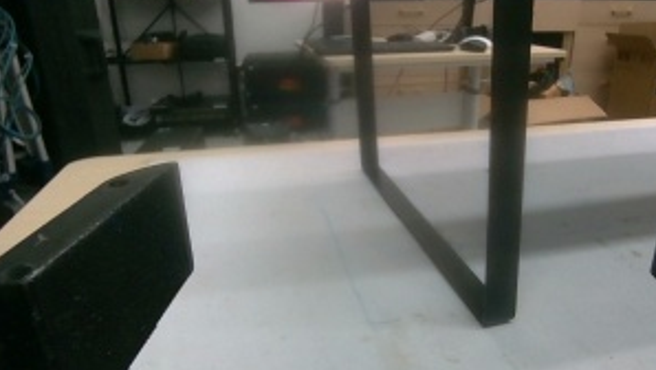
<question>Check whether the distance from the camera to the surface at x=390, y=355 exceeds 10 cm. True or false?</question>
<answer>True.</answer>
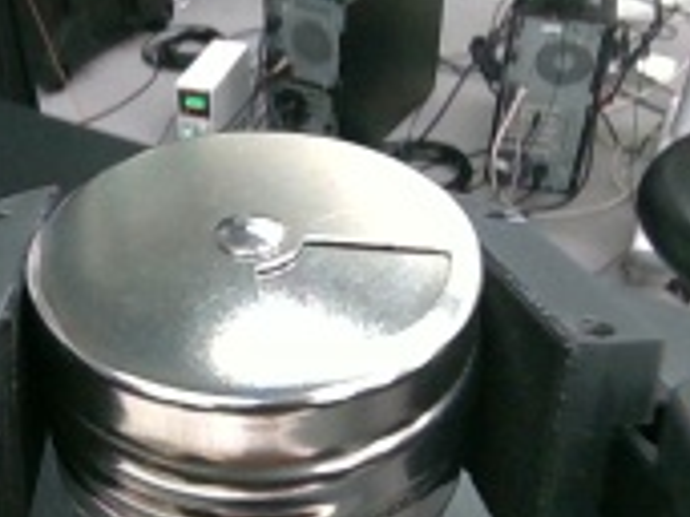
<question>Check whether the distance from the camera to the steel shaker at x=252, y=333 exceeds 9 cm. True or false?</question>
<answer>False.</answer>
